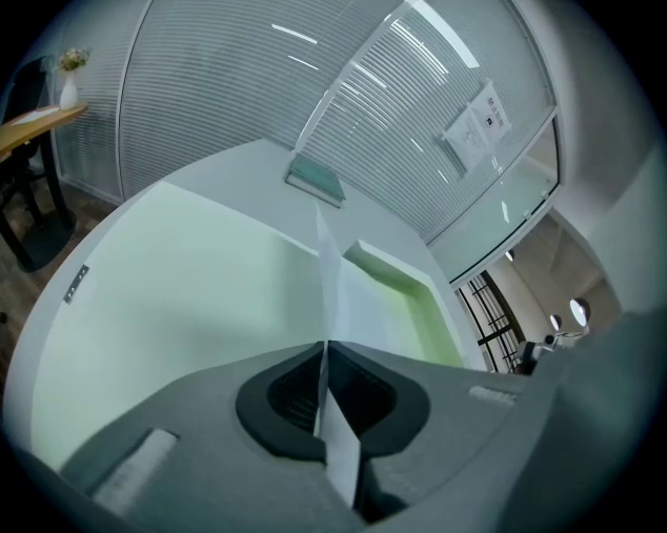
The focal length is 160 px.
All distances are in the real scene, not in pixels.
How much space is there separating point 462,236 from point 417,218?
2.166 feet

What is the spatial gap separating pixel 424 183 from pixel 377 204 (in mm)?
337

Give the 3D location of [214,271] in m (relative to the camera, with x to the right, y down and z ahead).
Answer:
(-0.118, 0.005, 0.136)

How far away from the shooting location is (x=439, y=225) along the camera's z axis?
3.233 ft

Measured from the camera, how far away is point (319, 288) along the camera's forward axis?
212 millimetres

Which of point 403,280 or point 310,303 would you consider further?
point 403,280

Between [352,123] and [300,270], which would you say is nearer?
[300,270]

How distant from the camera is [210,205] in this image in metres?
0.174

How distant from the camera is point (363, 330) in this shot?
0.206m

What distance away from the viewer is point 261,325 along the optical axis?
0.454 feet

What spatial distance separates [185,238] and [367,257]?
9.65 inches

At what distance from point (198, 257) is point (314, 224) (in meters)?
0.223

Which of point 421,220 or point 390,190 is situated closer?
point 390,190

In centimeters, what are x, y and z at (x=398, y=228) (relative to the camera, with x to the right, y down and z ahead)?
(28.8, -16.9, 67.0)

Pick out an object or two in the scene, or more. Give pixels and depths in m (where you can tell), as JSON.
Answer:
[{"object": "sheet", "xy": [329, 296]}, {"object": "folder", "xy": [195, 290], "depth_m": 0.115}]

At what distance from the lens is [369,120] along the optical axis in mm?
535

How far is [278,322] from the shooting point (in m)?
0.151

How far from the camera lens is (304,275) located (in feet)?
0.685
